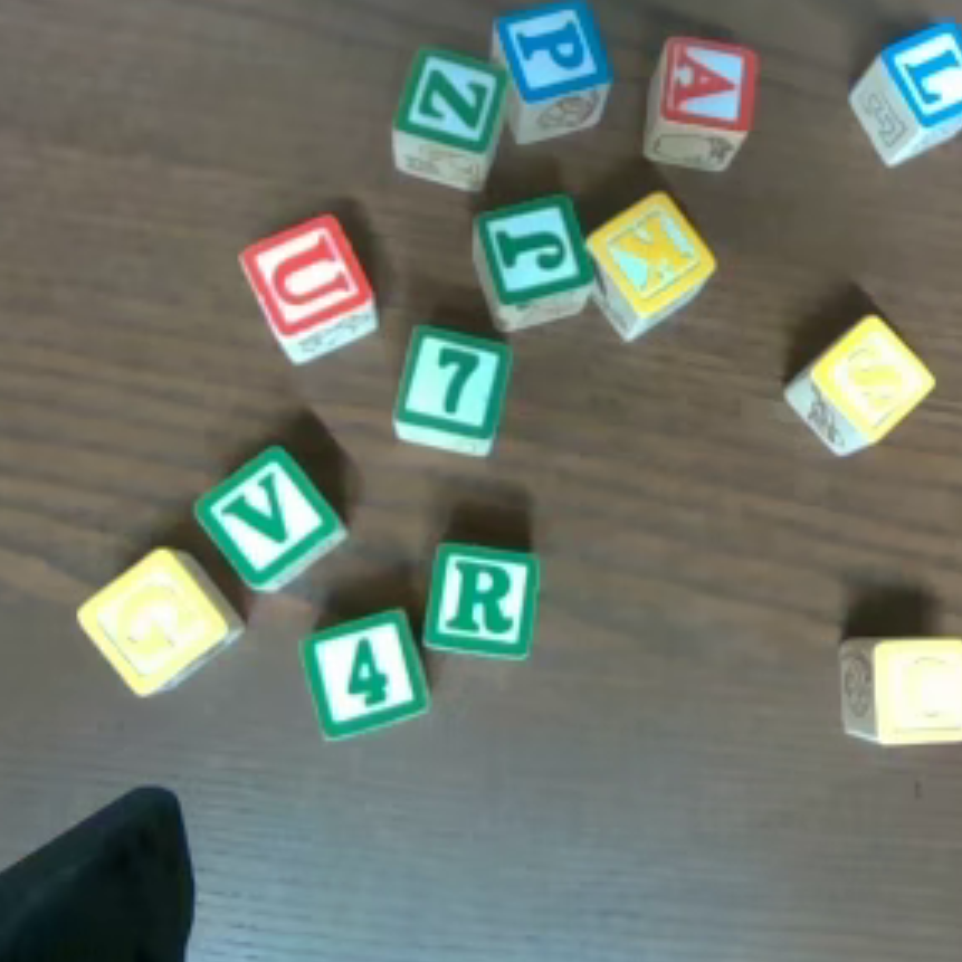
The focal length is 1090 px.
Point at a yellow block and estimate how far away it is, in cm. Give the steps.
Location: (651, 253)
Edges: (624, 215), (680, 298)
Apparent size = √((680 − 624)² + (298 − 215)²) = 100 px
Physical size ≈ 3.1 cm
Distance = focal length × physical size ÷ apparent size = 1090 × 3.1 ÷ 100 = 33.8 cm
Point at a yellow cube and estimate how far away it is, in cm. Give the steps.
Location: (903, 672)
Edges: (906, 641), (906, 742)
Apparent size = 742 − 641 = 101 px
Physical size ≈ 3.0 cm
Distance = focal length × physical size ÷ apparent size = 1090 × 3.0 ÷ 101 = 32.4 cm
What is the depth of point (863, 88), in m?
0.371
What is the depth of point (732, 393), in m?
0.361
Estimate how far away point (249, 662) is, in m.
0.329
